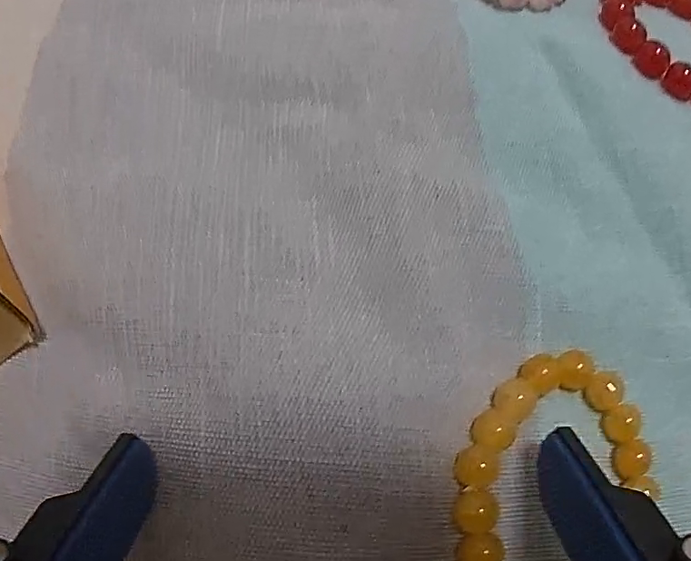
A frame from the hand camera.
- Which would the camera see as farther away: the spot at (618, 49) or the spot at (408, 285)?
- The spot at (618, 49)
- What depth does the camera see the spot at (319, 467) at in metres?
- 0.119 meters
- closer to camera: the spot at (292, 560) or the spot at (315, 330)?
- The spot at (292, 560)
- depth of the spot at (53, 359)
(Unit: metres)
- 0.126 meters
- How far away does the spot at (278, 515) sit from the point where this was shot in metres?
- 0.115 meters
- If you measured straight from the spot at (408, 285) to the spot at (618, 49) with a ruler, what would you get in metres?
- 0.130 meters
